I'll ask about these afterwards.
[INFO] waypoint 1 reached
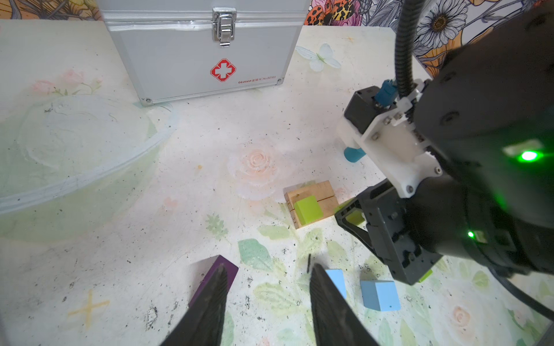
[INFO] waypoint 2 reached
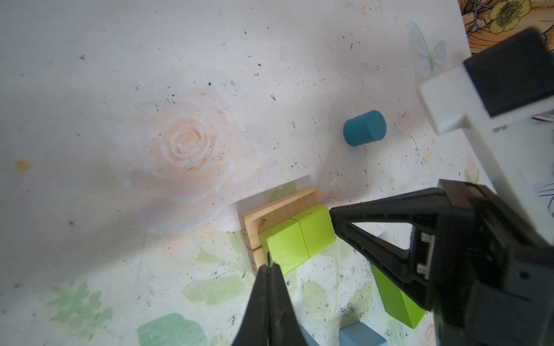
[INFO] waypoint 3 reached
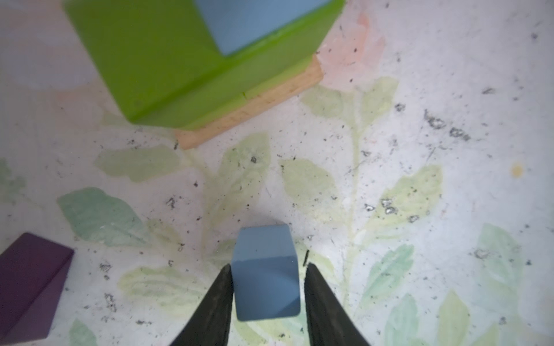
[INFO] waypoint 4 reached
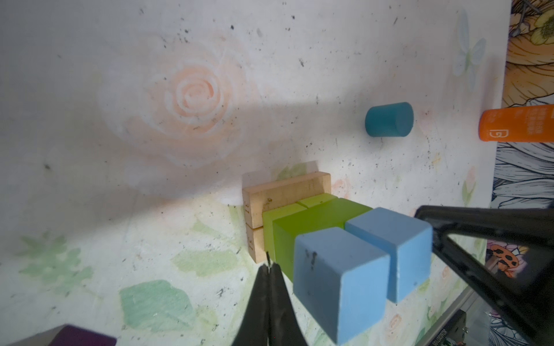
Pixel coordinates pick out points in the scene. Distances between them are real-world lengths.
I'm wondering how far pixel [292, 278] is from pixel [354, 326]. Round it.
Approx. 4 centimetres
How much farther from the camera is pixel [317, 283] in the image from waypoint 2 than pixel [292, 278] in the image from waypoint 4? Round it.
7 centimetres
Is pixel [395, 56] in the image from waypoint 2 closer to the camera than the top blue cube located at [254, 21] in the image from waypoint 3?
No
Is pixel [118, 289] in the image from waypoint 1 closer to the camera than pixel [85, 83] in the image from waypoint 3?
No
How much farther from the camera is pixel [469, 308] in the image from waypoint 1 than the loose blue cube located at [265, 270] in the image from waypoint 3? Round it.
21 centimetres
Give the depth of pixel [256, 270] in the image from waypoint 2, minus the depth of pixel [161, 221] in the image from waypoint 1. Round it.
-9 centimetres
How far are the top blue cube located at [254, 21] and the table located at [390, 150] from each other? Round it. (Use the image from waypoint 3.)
Approx. 10 centimetres
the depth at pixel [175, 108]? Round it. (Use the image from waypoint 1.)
Approx. 31 centimetres
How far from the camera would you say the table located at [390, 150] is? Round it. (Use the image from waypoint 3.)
Approx. 11 centimetres
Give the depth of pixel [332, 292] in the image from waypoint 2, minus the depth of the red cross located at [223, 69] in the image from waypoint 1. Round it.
-11 centimetres
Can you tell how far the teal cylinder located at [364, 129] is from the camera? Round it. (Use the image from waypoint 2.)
Approx. 20 centimetres
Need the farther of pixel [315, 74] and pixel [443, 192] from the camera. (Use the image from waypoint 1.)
Pixel [315, 74]
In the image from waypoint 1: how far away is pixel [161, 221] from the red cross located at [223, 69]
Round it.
Approx. 22 centimetres
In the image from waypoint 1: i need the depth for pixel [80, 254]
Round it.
Approx. 21 centimetres
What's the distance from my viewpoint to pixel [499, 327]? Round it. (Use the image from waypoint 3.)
Approx. 13 centimetres
